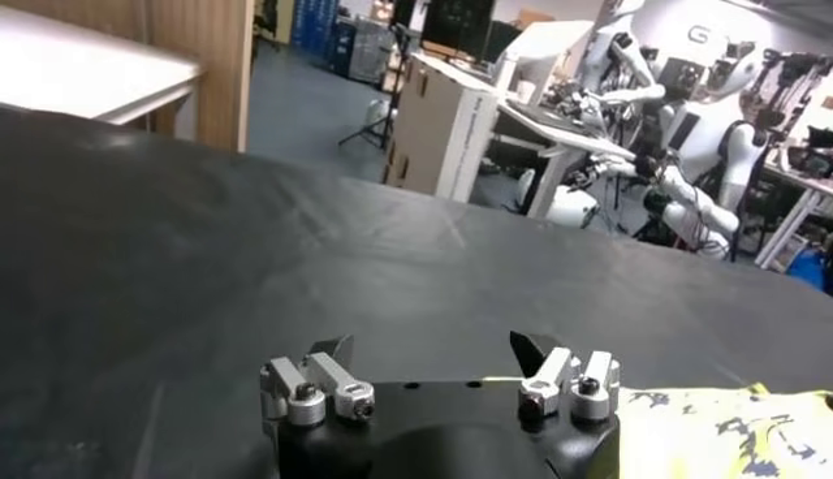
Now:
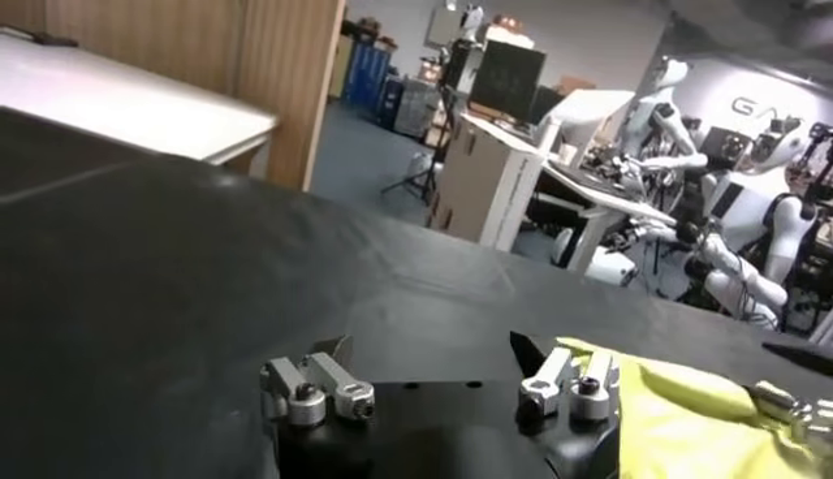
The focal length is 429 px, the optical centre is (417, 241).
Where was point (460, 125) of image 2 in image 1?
[411, 66]
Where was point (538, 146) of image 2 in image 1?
[494, 84]
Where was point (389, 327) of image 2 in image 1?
[313, 301]
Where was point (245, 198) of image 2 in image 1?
[144, 160]
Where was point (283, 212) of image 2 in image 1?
[191, 174]
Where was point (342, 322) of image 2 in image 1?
[257, 299]
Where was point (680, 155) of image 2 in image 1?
[638, 87]
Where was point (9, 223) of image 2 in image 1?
out of view
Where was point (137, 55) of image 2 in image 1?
out of view
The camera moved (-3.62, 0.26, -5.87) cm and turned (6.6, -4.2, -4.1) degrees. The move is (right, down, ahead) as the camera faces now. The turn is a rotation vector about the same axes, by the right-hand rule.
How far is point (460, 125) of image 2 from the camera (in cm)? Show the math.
Same point in image 1: (411, 66)
Lens distortion: small
With the camera's turn undone = (411, 66) rotated by (-6.6, 4.2, 4.1) degrees = (452, 122)
Disparity in x = 452 - 460 = -8 px, too small to triangulate
Estimated depth ≈ 178.3 cm
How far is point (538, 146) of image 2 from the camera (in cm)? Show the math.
Same point in image 1: (494, 84)
Lens distortion: small
With the camera's turn undone = (494, 84) rotated by (-6.6, 4.2, 4.1) degrees = (533, 143)
Disparity in x = 533 - 538 = -5 px, too small to triangulate
Estimated depth ≈ 200.8 cm
